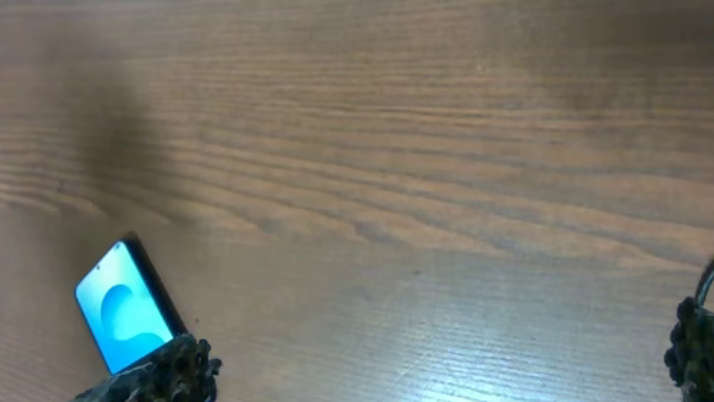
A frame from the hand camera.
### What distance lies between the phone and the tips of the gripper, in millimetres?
About 369 mm.

